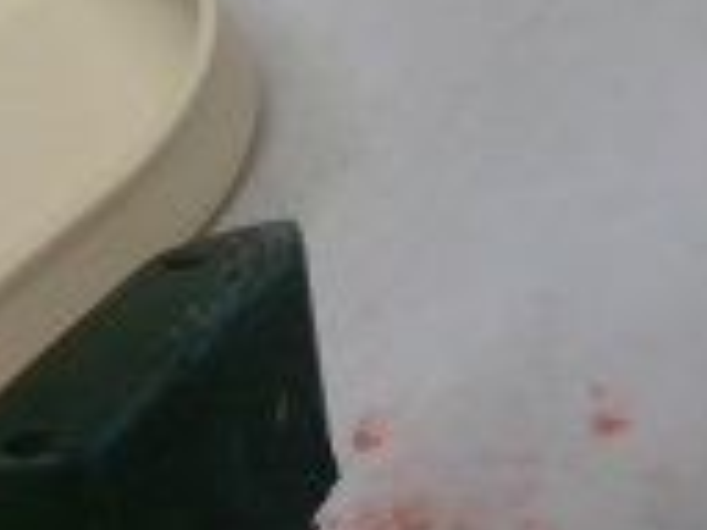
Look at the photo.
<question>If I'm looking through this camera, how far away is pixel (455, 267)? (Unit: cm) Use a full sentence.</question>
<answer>The camera sees pixel (455, 267) at a depth of 17.0 cm.</answer>
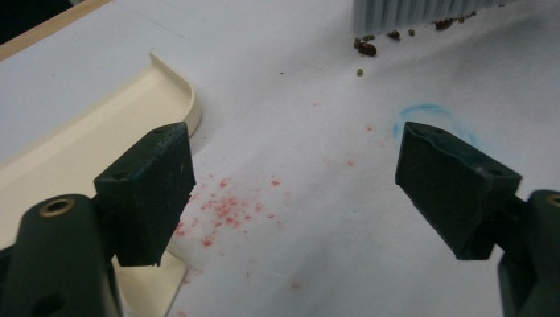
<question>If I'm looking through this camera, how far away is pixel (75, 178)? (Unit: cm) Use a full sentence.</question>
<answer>The camera sees pixel (75, 178) at a depth of 19.5 cm.</answer>
